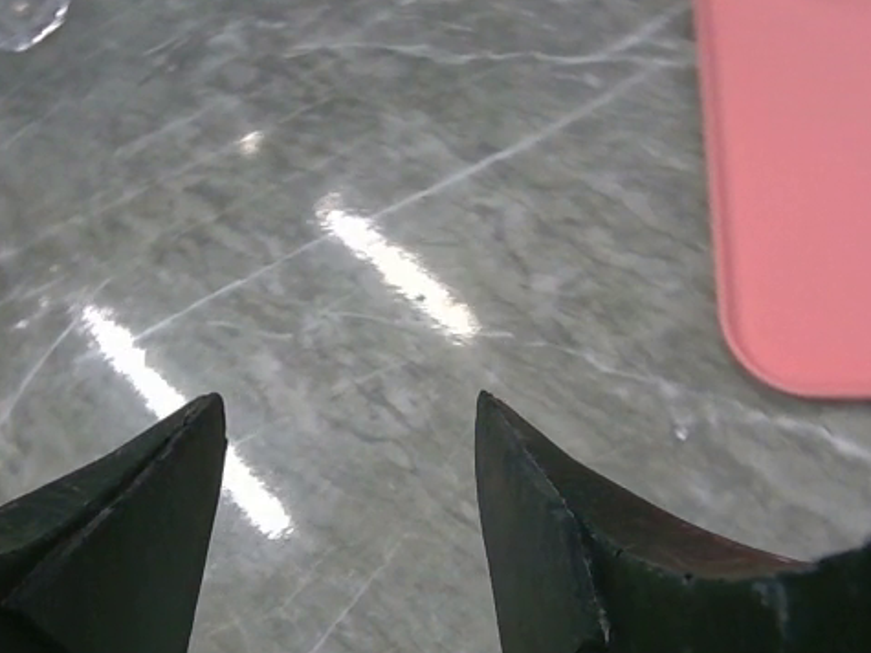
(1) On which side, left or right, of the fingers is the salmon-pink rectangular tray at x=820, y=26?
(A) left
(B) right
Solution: B
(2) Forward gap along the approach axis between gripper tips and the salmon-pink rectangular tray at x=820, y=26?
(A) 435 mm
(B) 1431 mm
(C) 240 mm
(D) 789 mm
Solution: C
